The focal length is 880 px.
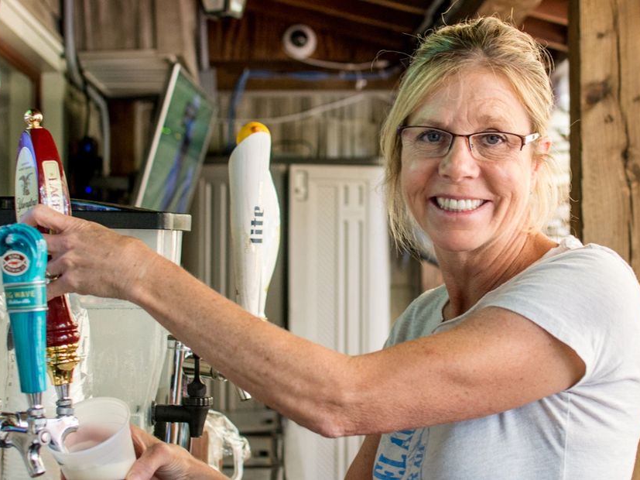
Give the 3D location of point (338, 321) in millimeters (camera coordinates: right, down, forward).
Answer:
(94, 412, 4446)

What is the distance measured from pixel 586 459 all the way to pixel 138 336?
630 millimetres

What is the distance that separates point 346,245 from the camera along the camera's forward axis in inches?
177

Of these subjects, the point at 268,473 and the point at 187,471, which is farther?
the point at 268,473

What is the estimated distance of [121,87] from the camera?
3.99 m

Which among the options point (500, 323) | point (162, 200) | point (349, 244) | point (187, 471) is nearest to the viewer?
point (500, 323)

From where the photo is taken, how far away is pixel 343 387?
3.07 ft

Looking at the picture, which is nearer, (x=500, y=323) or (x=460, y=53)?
(x=500, y=323)

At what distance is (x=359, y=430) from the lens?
96cm

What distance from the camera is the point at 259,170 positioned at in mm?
1106

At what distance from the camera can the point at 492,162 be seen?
3.96 ft

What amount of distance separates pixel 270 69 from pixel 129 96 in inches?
32.8

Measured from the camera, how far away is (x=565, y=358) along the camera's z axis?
3.32 ft

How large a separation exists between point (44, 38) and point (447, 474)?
2681 mm

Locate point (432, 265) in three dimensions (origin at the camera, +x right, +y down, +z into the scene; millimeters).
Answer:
(633, 145, 4910)

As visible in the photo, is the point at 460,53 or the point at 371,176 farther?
the point at 371,176

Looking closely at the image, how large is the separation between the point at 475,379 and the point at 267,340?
240 mm

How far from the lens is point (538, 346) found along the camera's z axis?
995mm

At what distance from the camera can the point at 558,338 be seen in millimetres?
987

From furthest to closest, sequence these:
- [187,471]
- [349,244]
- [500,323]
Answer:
[349,244] → [187,471] → [500,323]

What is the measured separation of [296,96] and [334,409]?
158 inches

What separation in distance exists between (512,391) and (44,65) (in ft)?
9.31

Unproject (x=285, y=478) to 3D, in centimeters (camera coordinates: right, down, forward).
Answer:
(-15, 102, 380)
